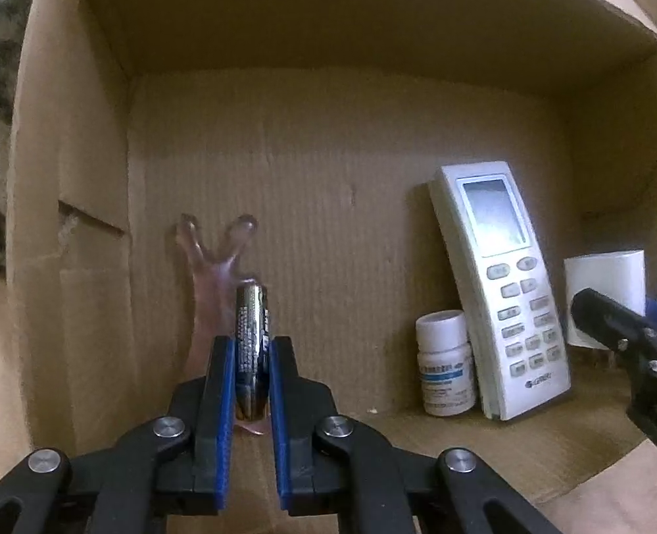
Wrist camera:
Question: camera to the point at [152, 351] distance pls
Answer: 6.5 in

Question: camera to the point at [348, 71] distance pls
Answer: 7.5 in

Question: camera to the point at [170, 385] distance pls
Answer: 6.5 in

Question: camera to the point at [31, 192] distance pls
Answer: 2.8 in

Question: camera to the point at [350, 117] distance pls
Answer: 7.6 in

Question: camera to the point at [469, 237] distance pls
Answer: 7.0 in

